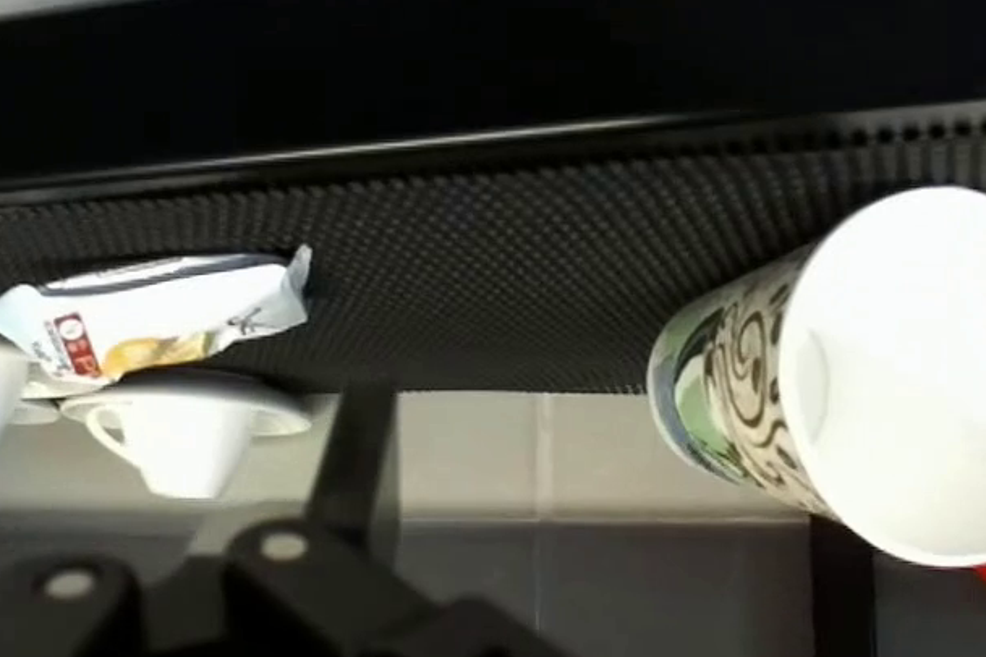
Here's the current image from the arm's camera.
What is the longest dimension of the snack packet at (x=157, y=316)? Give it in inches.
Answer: 3.4 inches
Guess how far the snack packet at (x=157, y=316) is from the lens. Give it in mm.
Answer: 352 millimetres
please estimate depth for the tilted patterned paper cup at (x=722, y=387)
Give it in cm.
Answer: 30.7 centimetres
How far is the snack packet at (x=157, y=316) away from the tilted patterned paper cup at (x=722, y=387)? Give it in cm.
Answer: 16.6 centimetres
